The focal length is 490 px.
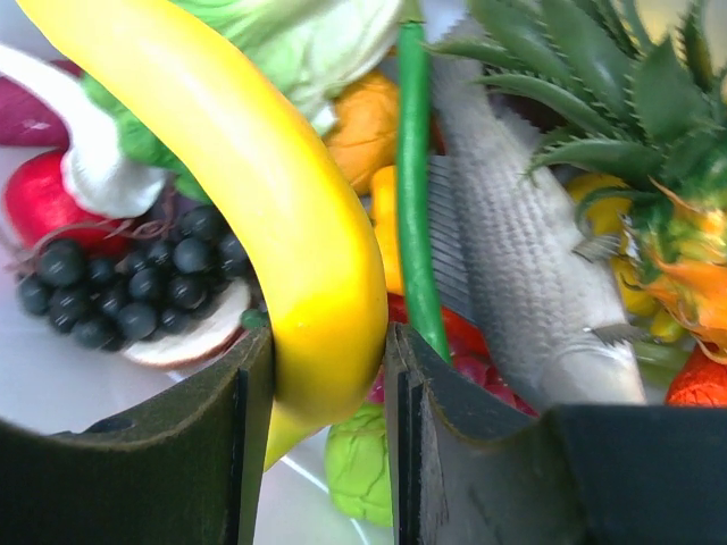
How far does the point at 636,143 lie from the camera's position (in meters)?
0.16

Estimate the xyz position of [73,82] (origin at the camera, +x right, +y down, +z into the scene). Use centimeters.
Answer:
(-13.9, -9.1, 23.3)

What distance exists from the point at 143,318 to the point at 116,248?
51 mm

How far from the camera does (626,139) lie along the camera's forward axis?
0.527 ft

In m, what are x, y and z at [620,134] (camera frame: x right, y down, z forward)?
(0.084, -0.045, 0.161)

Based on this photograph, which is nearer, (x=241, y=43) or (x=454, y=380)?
(x=454, y=380)

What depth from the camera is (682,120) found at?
154 millimetres

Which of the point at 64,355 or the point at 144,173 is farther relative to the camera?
the point at 144,173

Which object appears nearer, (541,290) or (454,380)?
(454,380)

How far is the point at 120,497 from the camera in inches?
1.96

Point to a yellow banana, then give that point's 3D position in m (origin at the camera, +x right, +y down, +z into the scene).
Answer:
(262, 193), at (-0.024, -0.019, 0.119)

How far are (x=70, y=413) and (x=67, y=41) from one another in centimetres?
16.5

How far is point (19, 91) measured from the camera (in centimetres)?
23.6

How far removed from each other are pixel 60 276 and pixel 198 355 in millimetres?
78

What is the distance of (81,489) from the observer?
0.04 m

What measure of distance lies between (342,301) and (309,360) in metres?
0.02

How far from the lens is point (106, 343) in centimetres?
25.1

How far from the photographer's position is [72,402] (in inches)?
8.84
